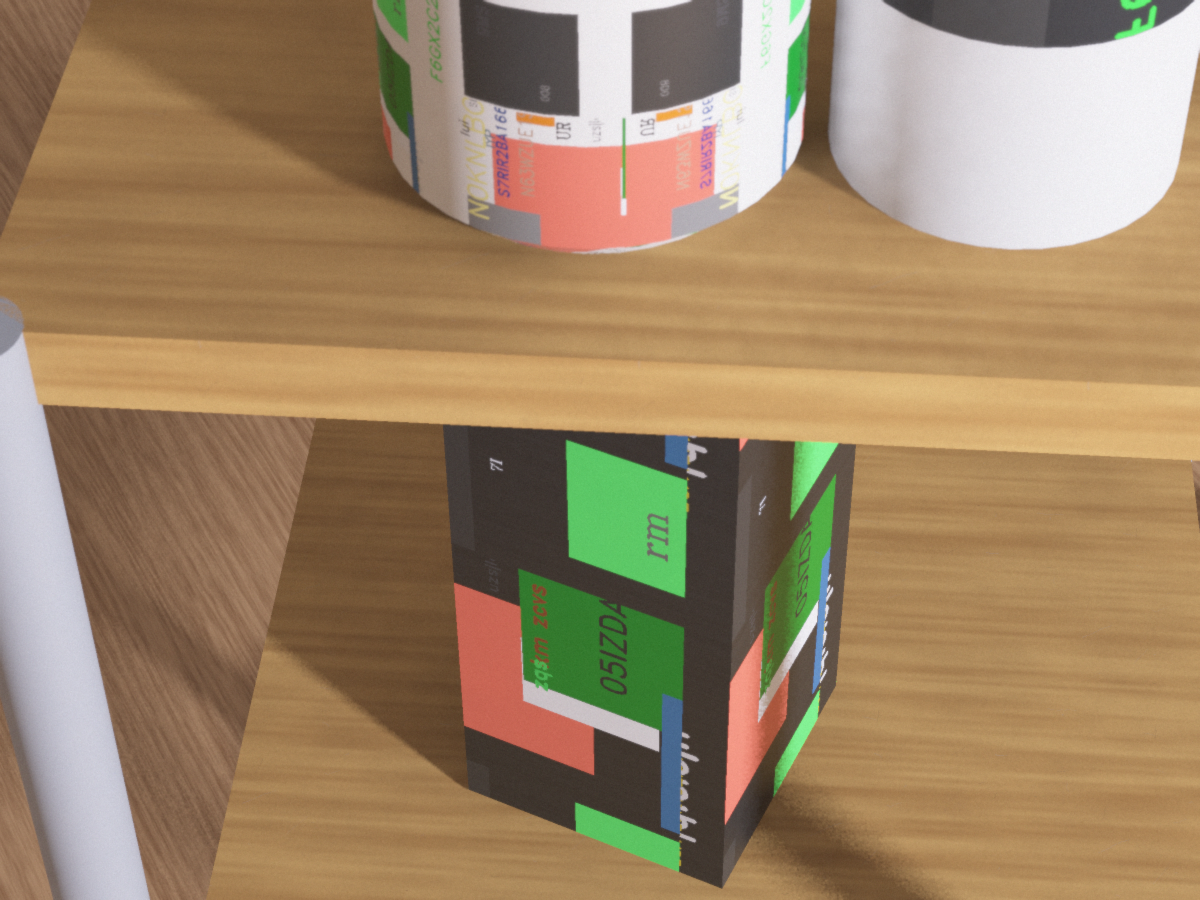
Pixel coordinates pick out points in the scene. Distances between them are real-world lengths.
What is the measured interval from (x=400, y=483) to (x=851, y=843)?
0.171 m

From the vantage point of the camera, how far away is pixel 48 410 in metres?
1.113

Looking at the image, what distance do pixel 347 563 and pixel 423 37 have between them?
0.316m

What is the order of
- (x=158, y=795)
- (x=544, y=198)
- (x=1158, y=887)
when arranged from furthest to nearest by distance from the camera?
1. (x=158, y=795)
2. (x=1158, y=887)
3. (x=544, y=198)

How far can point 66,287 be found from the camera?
422mm

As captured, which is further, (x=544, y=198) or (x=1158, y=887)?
(x=1158, y=887)

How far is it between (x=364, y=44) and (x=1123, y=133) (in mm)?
140

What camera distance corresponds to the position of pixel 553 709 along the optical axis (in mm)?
606

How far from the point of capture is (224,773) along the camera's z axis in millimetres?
970

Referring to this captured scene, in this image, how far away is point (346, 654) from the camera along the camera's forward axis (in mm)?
678

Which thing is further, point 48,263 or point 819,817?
point 819,817

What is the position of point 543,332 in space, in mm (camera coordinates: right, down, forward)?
(-9, -19, 413)

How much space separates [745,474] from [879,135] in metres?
0.120

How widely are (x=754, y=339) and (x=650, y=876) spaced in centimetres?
24.7

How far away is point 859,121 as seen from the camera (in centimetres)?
42.8

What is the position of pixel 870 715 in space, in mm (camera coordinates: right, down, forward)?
(69, 68, 661)

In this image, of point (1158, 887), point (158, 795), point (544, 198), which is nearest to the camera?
point (544, 198)

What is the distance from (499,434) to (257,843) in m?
0.144

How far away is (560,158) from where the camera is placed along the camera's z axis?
1.331 feet

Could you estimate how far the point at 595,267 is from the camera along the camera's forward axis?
424 mm

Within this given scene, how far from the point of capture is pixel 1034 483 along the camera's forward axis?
72.1 cm

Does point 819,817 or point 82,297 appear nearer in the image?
point 82,297

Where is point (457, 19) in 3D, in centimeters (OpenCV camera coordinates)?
(-2.2, -6.5, 39.5)
